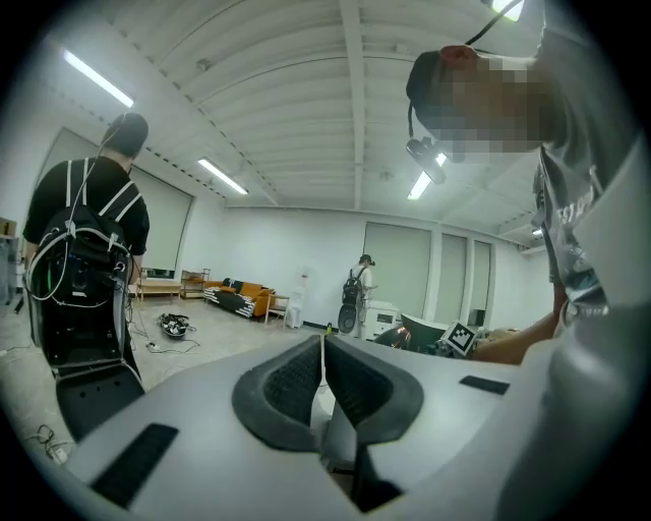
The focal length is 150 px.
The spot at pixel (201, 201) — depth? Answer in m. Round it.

3.2

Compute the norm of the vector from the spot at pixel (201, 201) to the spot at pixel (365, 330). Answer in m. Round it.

4.7

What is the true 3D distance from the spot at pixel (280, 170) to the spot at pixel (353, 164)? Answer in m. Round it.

1.3

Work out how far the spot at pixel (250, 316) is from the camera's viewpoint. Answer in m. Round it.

3.0

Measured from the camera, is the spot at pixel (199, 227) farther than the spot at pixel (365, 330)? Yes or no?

yes

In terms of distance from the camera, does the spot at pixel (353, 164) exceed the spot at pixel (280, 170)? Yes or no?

no

